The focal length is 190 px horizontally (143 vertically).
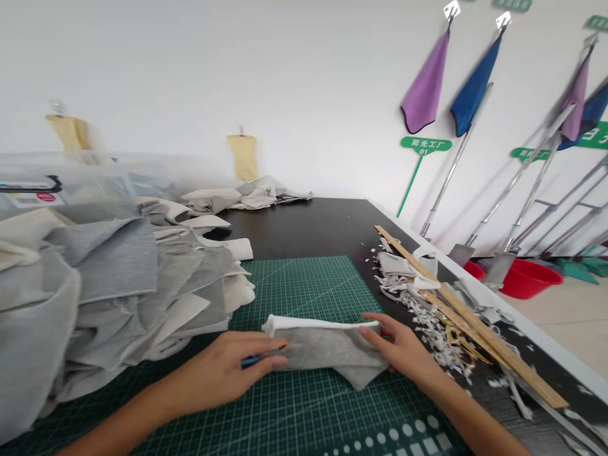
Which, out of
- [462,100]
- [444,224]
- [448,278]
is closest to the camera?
[448,278]

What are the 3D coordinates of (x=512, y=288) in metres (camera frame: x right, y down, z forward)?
(1.676, 0.648, 1.367)

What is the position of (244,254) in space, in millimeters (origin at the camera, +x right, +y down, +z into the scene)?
(-157, 95, 554)

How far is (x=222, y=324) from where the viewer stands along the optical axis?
1.107 ft

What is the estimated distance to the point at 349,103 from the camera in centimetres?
105.5

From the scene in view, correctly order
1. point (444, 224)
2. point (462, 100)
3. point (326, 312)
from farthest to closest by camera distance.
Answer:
point (444, 224)
point (462, 100)
point (326, 312)

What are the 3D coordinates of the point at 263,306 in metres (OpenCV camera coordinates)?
(-0.080, 0.212, 0.413)

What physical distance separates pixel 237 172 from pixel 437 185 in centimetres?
123.9

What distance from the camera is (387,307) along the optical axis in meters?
0.41

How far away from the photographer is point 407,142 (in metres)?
1.04

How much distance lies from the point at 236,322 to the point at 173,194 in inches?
35.41

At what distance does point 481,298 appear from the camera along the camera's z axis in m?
0.40

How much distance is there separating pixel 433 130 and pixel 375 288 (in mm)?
1184

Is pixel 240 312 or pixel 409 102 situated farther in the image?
pixel 409 102

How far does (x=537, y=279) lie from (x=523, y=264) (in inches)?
7.79

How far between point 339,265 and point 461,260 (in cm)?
130.2

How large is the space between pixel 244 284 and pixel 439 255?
1.984ft

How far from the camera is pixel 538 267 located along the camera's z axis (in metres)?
1.28

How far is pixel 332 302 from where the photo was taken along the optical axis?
417mm

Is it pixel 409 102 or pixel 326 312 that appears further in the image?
pixel 409 102

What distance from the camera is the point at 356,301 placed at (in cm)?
41.6

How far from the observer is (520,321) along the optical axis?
36.1 cm

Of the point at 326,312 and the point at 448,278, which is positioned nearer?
the point at 326,312
